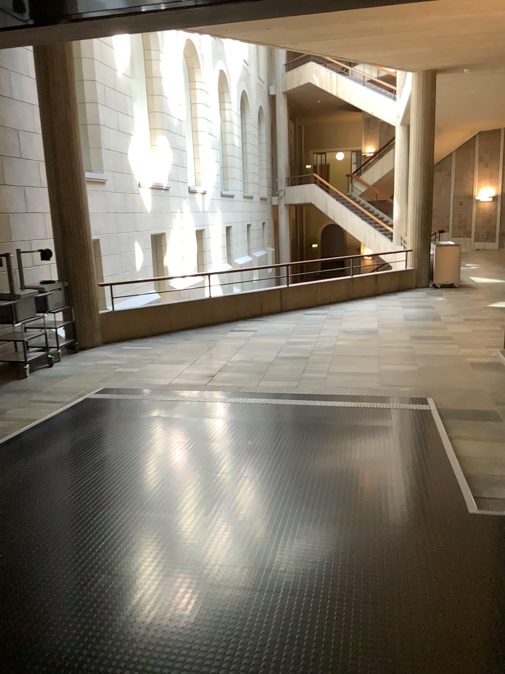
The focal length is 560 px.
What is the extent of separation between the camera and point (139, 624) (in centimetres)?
230

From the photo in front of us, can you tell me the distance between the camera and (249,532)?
120 inches

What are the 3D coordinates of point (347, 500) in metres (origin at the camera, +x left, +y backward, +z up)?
(-0.58, -3.37, -1.03)

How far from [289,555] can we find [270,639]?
604 mm

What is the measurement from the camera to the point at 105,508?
331cm

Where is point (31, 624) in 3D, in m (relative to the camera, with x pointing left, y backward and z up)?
(0.91, -2.31, -1.21)

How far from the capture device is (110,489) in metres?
3.54

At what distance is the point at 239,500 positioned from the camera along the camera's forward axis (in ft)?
11.2

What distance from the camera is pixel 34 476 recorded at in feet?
12.3

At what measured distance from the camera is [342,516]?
3174 millimetres

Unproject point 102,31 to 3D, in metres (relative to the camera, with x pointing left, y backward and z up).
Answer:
(0.89, -3.34, 1.78)

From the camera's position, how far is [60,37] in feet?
10.7

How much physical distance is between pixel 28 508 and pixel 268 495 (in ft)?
4.74

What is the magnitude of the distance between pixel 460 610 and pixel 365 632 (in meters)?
0.44

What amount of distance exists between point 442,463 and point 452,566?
1.34 m

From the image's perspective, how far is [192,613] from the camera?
236cm
